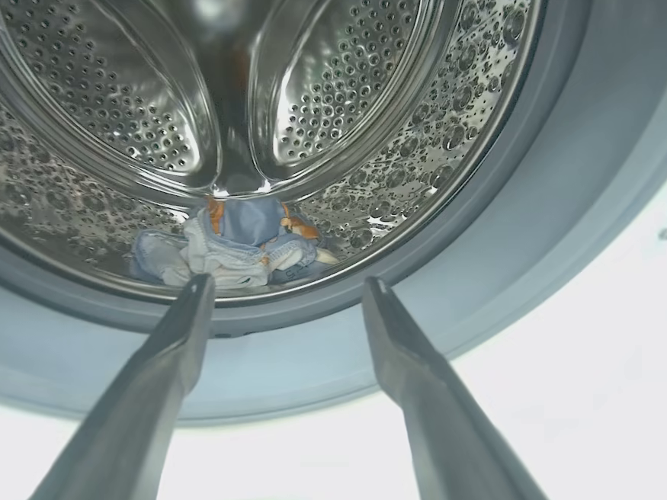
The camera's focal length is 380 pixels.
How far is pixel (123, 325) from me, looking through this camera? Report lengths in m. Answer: 0.239 m
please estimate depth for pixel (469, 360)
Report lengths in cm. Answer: 22.1 cm
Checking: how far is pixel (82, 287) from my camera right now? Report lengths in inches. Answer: 9.3 in
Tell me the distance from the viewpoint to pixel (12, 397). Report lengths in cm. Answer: 17.6 cm
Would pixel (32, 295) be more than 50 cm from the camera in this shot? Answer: No
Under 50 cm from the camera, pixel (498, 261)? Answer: Yes
